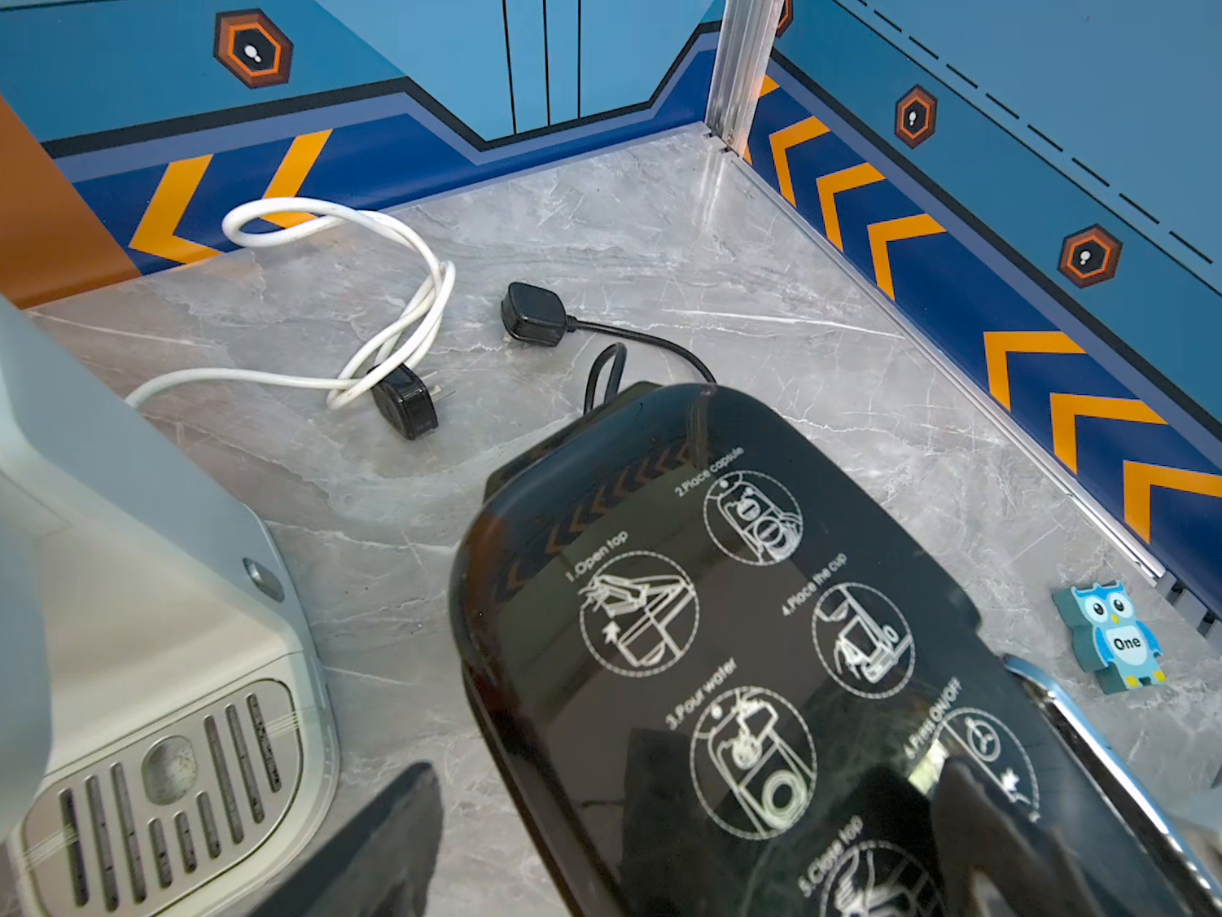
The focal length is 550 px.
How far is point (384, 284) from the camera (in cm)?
43.9
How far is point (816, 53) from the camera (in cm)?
56.6
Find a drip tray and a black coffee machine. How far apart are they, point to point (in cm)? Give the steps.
Drip tray: pixel (162, 816), depth ≈ 24.7 cm
Black coffee machine: pixel (802, 788), depth ≈ 9.1 cm
Difference in the image plane ≈ 27.5 cm
Depth difference = 24.7 − 9.1 = 15.6 cm
Total distance = √(difference in the image plane² + depth difference²) = √(27.5² + 15.6²) = 31.6 cm
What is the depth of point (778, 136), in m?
0.644
